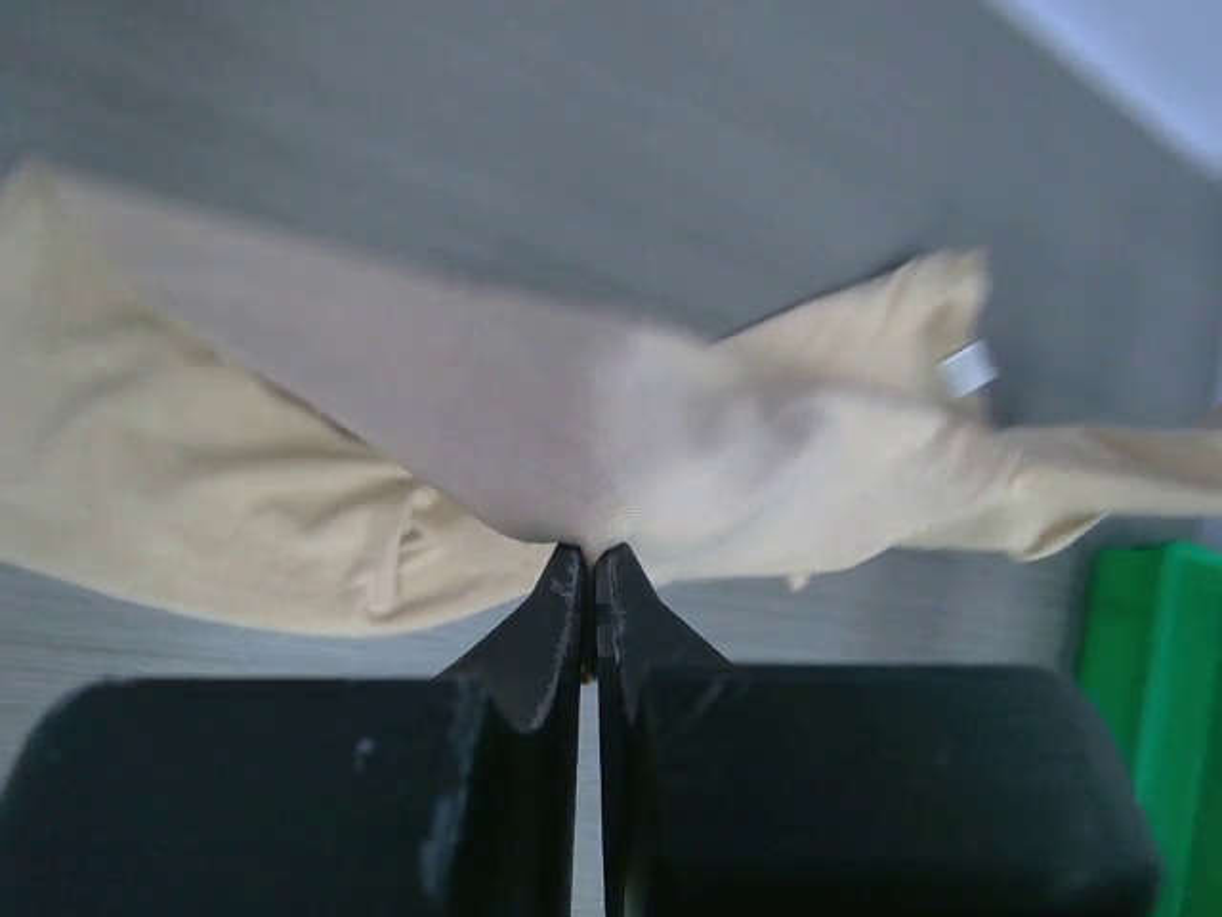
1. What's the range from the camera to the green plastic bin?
0.579 metres
